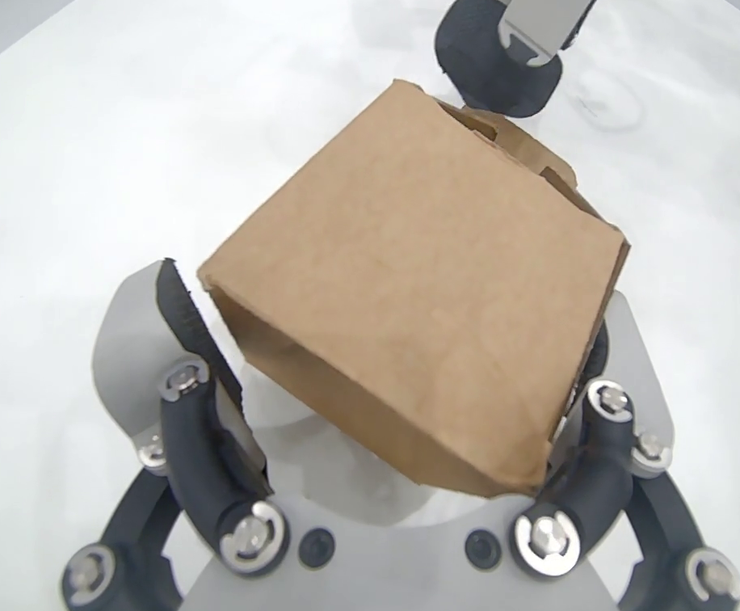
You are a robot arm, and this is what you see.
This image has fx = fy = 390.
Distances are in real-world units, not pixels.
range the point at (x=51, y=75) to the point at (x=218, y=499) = 22.1 cm.
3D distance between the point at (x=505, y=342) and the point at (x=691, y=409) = 16.6 cm.
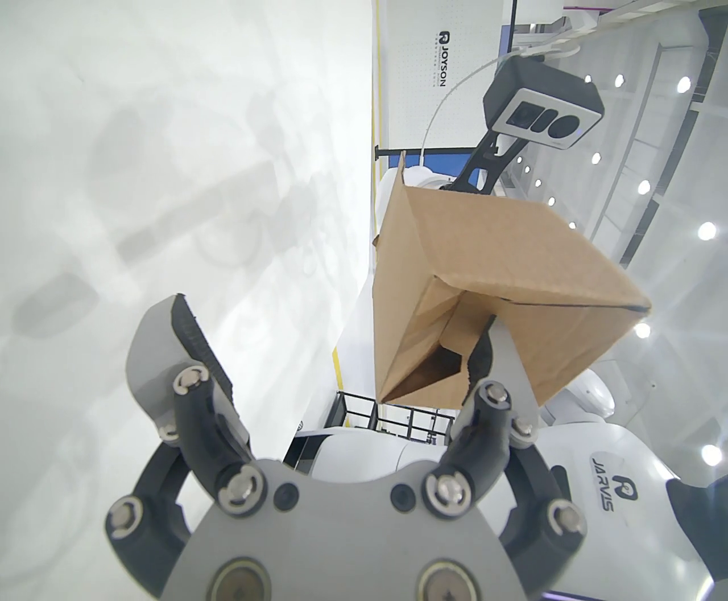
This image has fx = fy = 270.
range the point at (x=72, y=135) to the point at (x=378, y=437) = 63.3 cm.
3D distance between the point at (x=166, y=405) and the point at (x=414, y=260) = 9.2 cm.
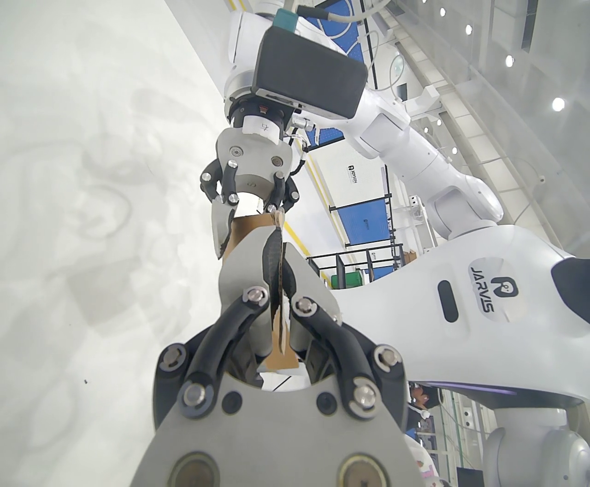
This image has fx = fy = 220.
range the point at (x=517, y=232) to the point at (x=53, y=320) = 66.0 cm.
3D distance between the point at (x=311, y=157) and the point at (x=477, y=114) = 355.8 cm.
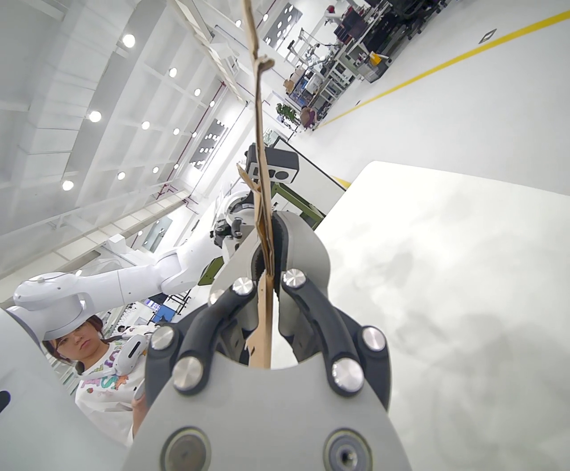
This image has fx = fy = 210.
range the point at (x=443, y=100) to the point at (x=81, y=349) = 243.8 cm.
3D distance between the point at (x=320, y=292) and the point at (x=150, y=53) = 546.5 cm.
